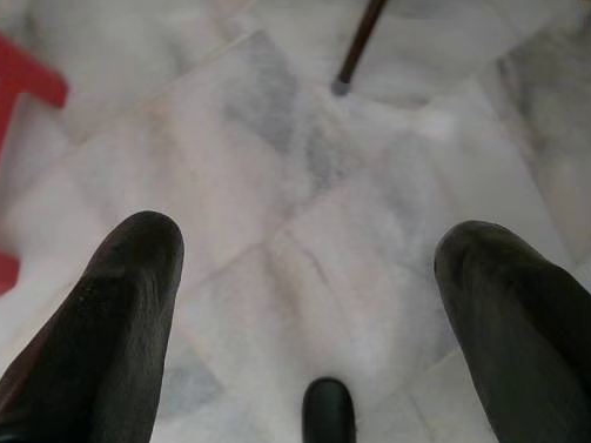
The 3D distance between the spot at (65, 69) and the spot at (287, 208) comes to 0.40m.
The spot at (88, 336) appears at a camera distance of 0.06m.
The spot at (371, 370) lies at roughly 0.63m from the camera.
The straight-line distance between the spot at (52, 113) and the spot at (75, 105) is 0.04m.
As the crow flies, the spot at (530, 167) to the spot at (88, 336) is 0.75m.
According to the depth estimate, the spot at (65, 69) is 0.70m from the camera.
